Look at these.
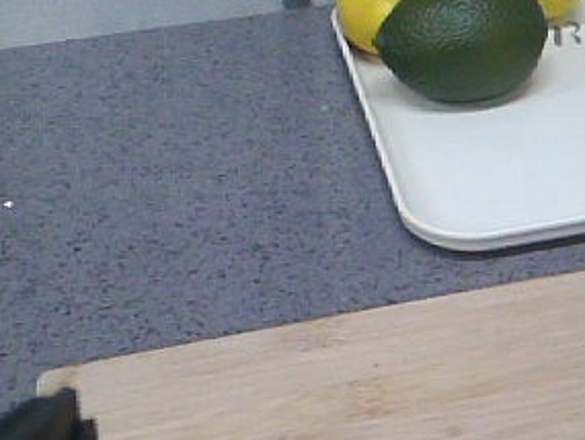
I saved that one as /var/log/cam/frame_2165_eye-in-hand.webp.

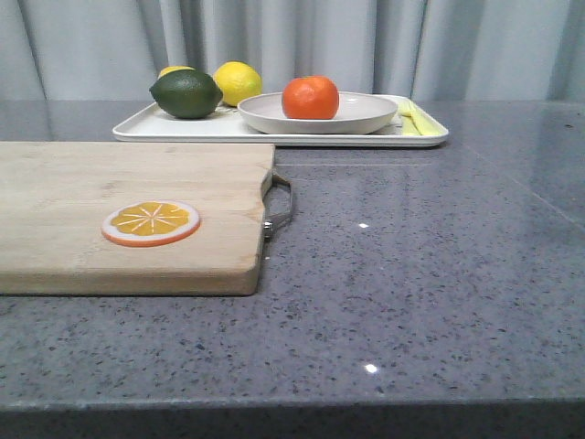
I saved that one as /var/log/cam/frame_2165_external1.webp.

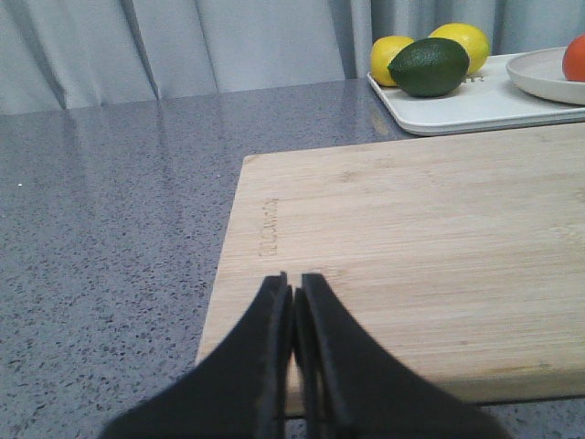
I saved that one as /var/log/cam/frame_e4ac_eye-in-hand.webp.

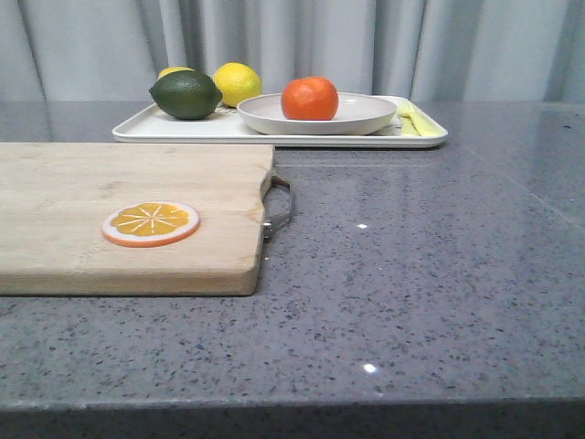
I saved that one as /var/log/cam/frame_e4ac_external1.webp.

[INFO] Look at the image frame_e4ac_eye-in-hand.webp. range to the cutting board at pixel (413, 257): 22.1 centimeters
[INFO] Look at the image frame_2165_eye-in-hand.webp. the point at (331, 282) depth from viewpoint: 40.4 centimeters
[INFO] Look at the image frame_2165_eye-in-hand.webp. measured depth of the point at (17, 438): 10.4 centimeters
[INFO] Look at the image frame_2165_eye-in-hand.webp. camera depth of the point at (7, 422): 10.9 centimeters
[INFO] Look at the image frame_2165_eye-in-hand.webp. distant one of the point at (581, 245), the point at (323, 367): The point at (581, 245)
